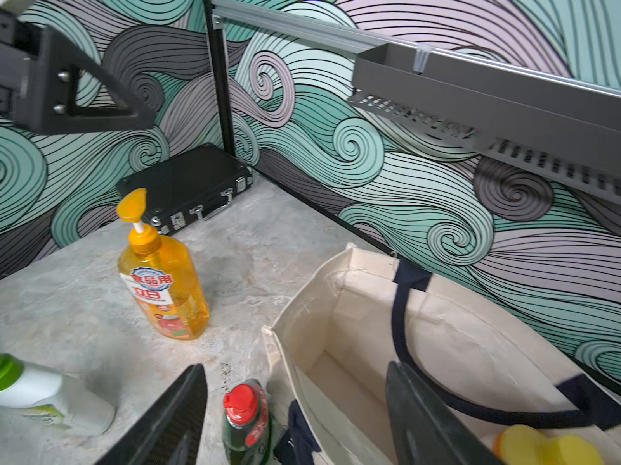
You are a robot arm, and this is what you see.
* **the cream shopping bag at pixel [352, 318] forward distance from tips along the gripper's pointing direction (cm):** 21.7
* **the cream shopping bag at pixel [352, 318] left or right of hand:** right
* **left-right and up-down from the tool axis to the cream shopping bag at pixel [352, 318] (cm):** right: 8.4 / down: 18.2
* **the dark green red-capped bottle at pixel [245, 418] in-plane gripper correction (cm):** left: 4.4 / down: 16.6
